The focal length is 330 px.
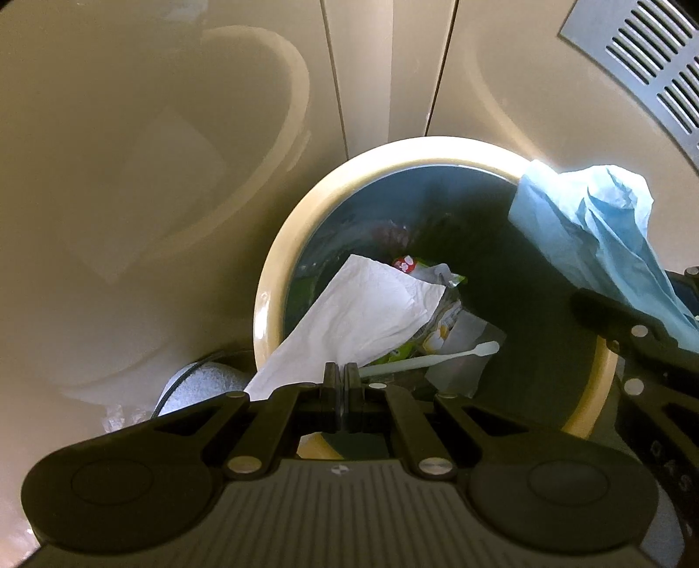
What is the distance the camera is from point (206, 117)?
0.123 m

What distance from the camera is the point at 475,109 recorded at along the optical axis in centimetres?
21.7

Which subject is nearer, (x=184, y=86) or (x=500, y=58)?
(x=184, y=86)

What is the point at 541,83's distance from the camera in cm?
14.9

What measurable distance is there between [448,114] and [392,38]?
0.279ft

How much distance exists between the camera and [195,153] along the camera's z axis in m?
0.133

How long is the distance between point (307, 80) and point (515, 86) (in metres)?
0.138

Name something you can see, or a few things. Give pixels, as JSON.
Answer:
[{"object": "round cream-rimmed waste bin", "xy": [279, 279]}]

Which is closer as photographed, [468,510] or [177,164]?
[468,510]

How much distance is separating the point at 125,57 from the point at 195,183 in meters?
0.081

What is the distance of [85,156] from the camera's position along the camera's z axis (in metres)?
0.085

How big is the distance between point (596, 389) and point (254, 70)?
300mm

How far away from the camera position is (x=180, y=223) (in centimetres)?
15.7

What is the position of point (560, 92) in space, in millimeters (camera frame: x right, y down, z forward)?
(137, -127, 144)

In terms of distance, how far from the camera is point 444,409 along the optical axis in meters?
0.085

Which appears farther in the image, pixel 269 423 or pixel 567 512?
pixel 269 423

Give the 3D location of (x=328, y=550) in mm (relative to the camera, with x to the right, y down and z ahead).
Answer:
(-2, 38, 38)

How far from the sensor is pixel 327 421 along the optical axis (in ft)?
0.335
